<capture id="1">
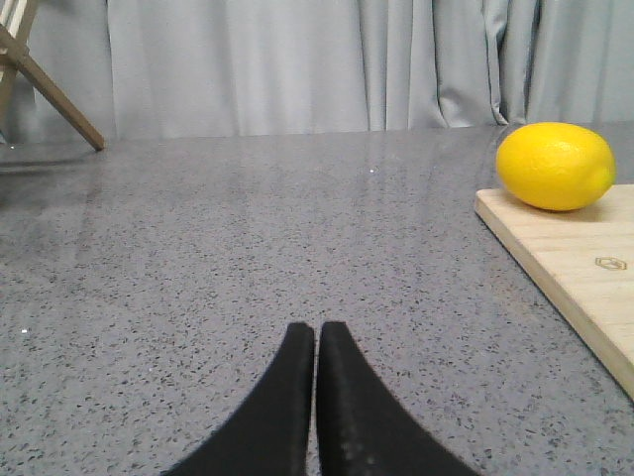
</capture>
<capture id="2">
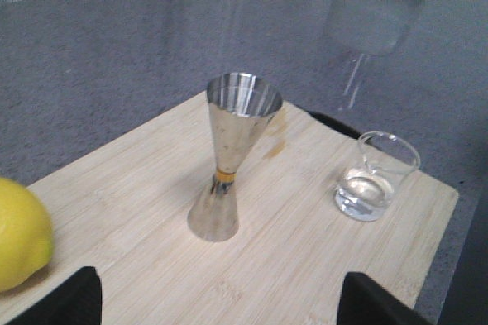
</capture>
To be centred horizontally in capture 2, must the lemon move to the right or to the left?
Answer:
Right
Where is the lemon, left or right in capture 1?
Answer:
Right
